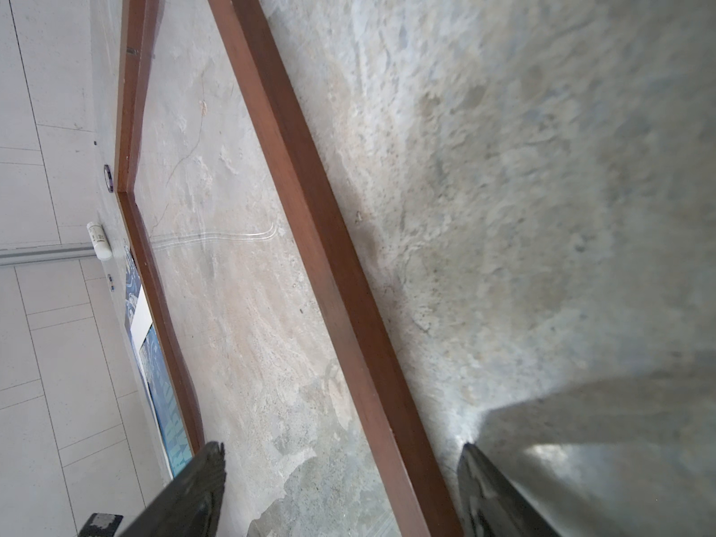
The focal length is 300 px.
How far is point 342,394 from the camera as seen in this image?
0.14 m

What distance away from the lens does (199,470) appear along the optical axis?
0.247 ft

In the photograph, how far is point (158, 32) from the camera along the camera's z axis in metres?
0.23

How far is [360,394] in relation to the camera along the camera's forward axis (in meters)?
0.11

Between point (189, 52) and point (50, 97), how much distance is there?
0.47m

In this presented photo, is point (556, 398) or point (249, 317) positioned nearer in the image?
point (556, 398)

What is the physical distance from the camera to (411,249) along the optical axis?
0.339 ft

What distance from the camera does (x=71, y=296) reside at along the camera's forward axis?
0.75 metres

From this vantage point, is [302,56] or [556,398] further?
[302,56]

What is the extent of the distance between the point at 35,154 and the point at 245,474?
2.150 feet

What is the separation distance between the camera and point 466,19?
0.272ft

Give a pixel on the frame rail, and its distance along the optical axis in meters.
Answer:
(315,233), 0.116 meters

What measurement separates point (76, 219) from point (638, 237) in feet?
3.19

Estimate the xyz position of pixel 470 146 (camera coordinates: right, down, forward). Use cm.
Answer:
(3.0, -3.1, 8.6)

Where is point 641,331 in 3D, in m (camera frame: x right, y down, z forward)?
(0.061, 0.013, 0.067)

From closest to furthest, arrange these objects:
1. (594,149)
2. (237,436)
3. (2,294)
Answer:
1. (594,149)
2. (237,436)
3. (2,294)

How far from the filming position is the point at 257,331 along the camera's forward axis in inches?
7.62

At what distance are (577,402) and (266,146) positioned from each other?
5.34 inches
